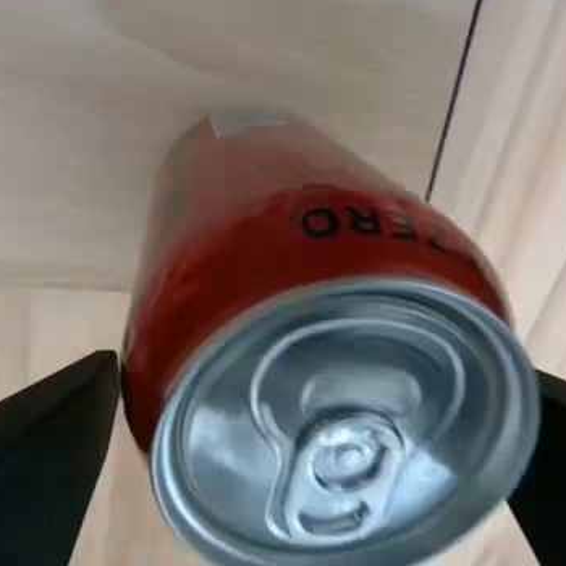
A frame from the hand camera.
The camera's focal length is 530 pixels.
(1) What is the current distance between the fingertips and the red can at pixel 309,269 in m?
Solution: 0.043 m
